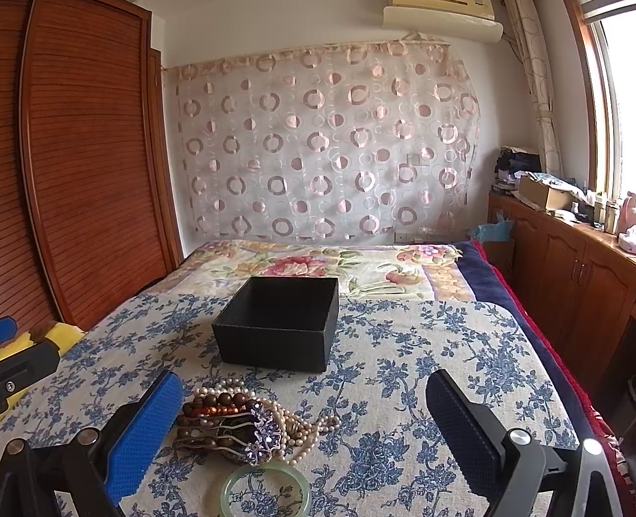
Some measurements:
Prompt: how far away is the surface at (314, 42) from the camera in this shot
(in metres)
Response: The camera sees the surface at (314, 42) at a depth of 1.78 m.

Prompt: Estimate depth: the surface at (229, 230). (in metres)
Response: The surface at (229, 230) lies at roughly 2.34 m from the camera.

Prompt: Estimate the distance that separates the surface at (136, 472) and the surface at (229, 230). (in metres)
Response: Between the surface at (136, 472) and the surface at (229, 230), the distance is 2.40 m.

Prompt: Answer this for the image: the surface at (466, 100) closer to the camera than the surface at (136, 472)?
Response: No.

